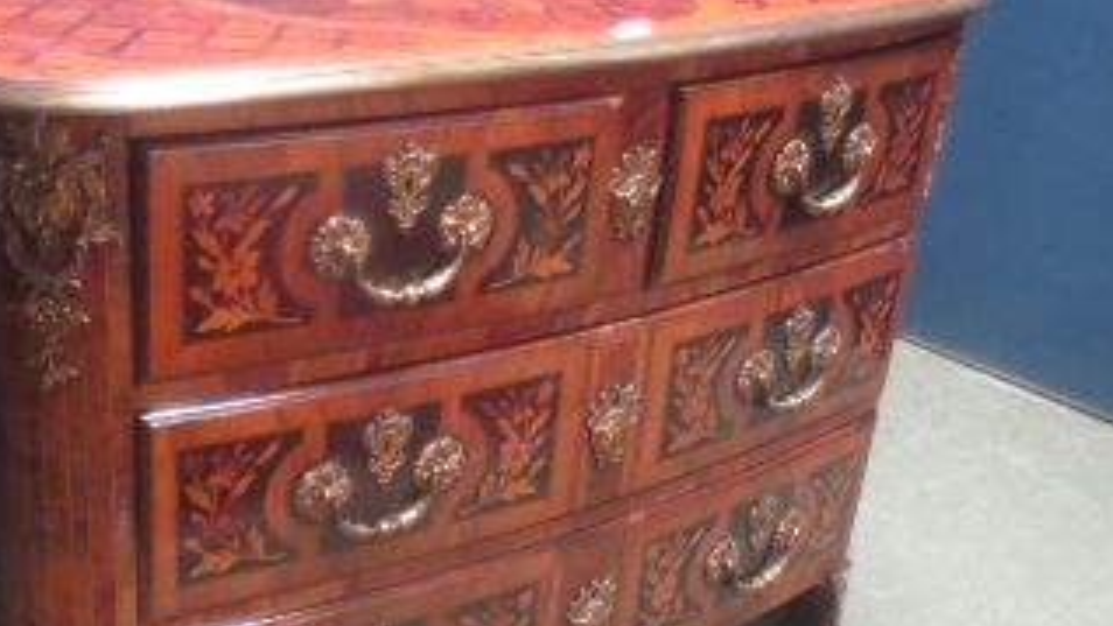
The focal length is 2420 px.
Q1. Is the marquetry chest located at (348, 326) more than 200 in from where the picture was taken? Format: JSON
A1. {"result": false}

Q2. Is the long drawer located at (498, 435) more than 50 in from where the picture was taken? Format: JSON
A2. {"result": true}

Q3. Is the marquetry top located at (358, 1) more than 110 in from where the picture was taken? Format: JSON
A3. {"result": false}

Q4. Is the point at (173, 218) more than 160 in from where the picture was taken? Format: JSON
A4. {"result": false}

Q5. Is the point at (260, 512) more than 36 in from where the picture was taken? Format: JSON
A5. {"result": true}

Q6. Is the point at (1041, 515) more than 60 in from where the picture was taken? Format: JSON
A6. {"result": true}

